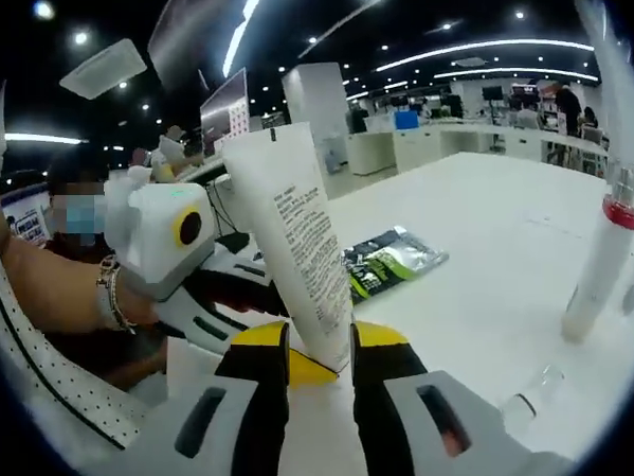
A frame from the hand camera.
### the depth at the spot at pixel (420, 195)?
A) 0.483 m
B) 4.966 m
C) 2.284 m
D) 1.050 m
A

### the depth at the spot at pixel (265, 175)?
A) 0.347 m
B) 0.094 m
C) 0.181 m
B

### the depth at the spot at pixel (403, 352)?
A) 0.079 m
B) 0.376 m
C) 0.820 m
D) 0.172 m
A

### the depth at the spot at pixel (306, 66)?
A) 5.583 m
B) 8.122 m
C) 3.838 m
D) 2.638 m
C

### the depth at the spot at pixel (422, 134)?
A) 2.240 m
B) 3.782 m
A

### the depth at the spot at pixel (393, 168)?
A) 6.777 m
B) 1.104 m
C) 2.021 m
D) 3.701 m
D

